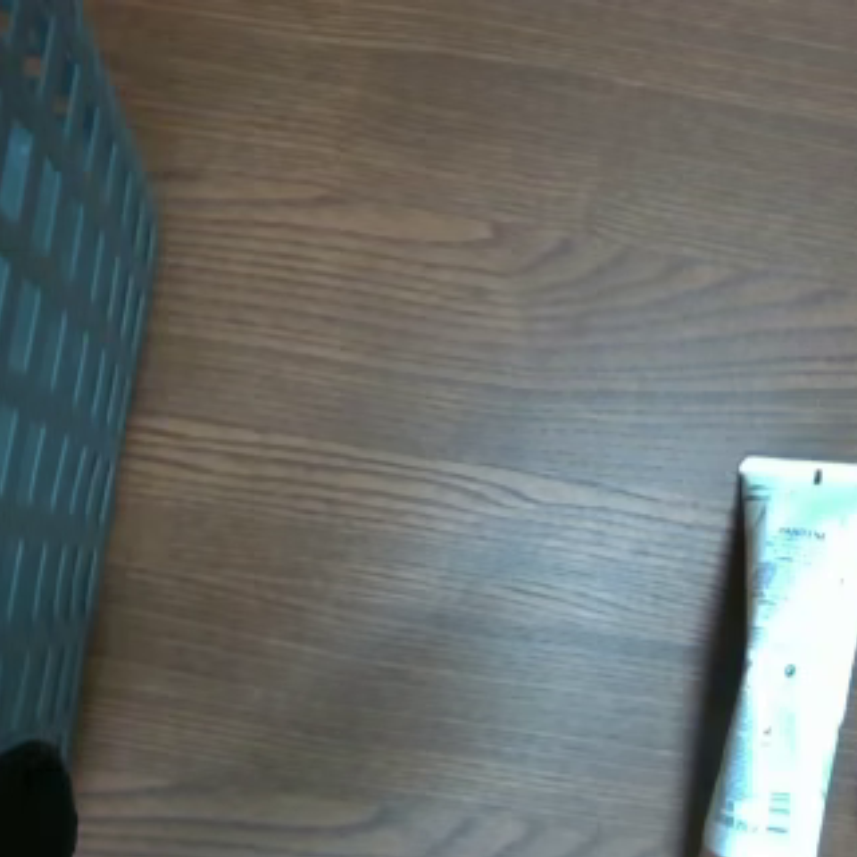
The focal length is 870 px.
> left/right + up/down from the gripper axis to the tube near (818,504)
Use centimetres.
Shift 13.8 centimetres to the right and 11.1 centimetres down.
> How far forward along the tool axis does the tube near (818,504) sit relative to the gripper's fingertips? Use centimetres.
28.2 centimetres or so.
